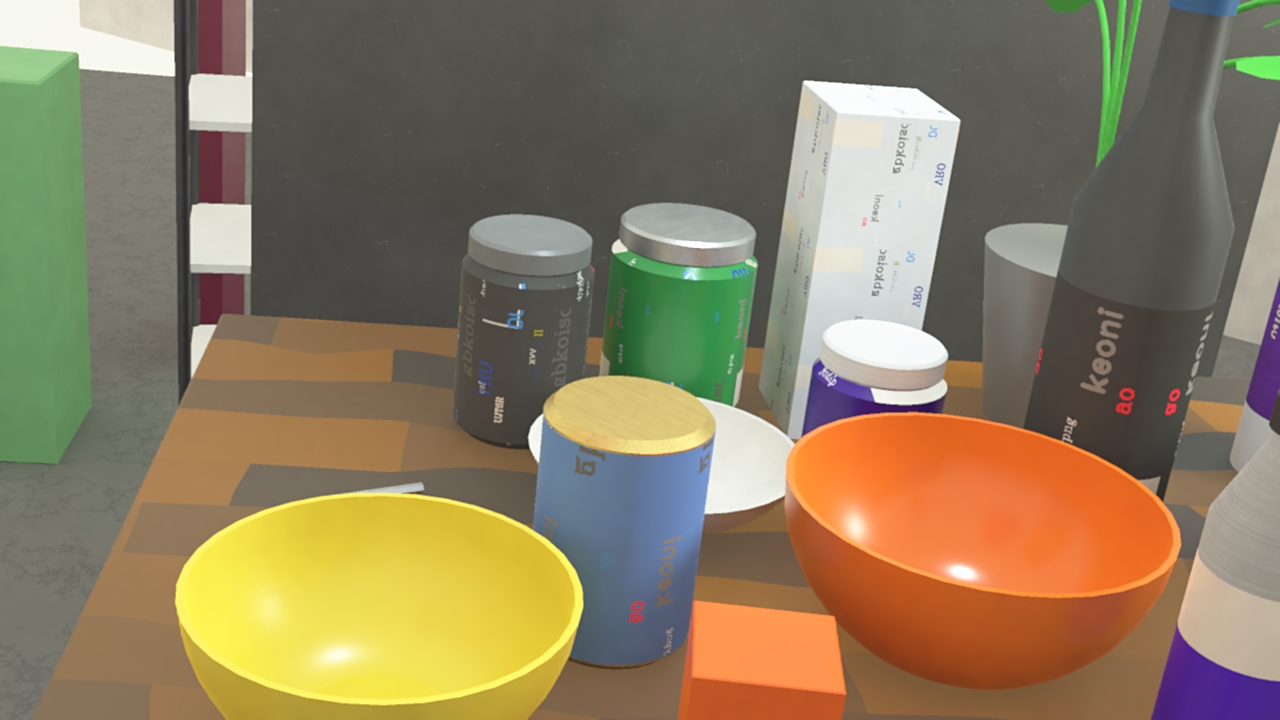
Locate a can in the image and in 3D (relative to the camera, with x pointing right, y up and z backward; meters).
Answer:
(626,511), at (-0.006, -0.062, -0.622)

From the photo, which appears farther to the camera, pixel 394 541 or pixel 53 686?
pixel 394 541

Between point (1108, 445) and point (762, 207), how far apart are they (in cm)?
50.6

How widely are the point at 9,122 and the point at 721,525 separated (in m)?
1.846

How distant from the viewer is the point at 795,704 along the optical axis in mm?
553

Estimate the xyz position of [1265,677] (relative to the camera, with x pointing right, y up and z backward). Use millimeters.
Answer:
(235, -119, -568)

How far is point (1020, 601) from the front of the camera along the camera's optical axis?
599 millimetres

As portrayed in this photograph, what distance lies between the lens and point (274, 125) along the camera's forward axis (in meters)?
1.143

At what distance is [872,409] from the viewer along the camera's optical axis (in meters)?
0.773

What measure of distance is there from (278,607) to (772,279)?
0.675 m

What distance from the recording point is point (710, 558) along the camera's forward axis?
75.5 cm

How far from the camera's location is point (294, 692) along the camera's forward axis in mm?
509

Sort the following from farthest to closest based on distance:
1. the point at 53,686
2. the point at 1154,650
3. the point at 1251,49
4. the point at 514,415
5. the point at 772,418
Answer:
1. the point at 1251,49
2. the point at 772,418
3. the point at 514,415
4. the point at 1154,650
5. the point at 53,686

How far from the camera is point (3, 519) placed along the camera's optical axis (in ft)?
7.524

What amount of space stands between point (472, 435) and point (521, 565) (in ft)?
0.741

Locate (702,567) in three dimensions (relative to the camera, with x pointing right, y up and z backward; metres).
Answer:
(0.031, -0.102, -0.746)

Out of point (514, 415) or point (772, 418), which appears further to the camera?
point (772, 418)

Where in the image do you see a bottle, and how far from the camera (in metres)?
(1143, 265), 0.708 metres

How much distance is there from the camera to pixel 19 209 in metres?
2.299
